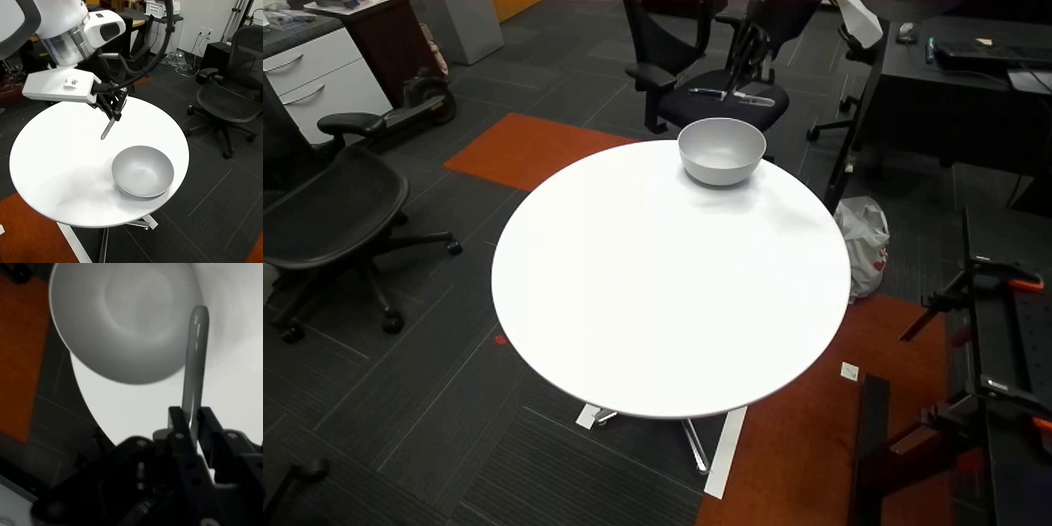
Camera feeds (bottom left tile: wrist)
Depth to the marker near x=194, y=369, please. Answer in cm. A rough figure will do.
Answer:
15cm
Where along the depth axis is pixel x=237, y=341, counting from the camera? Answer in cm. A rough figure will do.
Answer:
34cm
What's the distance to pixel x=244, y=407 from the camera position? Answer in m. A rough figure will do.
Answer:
0.39m
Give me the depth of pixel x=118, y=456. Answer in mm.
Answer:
110mm
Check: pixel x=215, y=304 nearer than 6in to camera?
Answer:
no
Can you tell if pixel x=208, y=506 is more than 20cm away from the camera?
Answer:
no
